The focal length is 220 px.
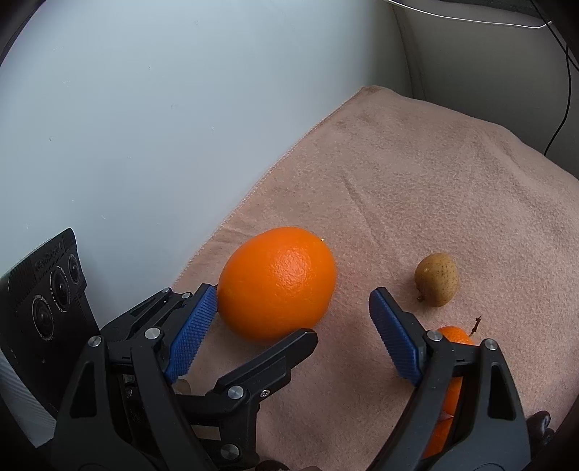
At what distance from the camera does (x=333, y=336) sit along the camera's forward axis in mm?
126

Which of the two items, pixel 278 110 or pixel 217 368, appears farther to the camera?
pixel 278 110

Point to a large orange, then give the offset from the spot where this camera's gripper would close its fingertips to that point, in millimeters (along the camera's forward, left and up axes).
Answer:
[277, 283], offset (-25, 8, 11)

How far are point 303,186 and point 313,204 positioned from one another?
0.022 meters

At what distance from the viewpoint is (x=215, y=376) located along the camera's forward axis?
13.9cm

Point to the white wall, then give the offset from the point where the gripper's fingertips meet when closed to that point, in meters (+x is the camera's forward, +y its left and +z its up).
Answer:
(145, 127), offset (-0.011, 0.102, 0.106)

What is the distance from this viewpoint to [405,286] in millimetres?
121

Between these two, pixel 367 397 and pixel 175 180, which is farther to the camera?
pixel 175 180

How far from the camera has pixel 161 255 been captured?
6.90 inches

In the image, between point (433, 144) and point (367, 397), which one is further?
point (433, 144)

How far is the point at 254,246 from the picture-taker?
0.117 m

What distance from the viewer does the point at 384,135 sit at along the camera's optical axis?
180 millimetres

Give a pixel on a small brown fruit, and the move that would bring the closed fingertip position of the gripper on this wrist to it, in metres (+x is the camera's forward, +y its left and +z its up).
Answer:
(436,279), offset (-0.034, -0.074, 0.010)

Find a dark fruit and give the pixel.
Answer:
[541,426]

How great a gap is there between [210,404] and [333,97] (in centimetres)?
27.3

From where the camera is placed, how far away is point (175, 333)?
0.227 ft

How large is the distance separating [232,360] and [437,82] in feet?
1.474

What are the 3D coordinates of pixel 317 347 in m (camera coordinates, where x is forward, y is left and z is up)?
(0.126, -0.017, -0.075)

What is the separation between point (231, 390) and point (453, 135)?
23.8 cm

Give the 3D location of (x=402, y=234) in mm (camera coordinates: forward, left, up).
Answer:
(136, -75, -4)

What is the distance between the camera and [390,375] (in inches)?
3.85
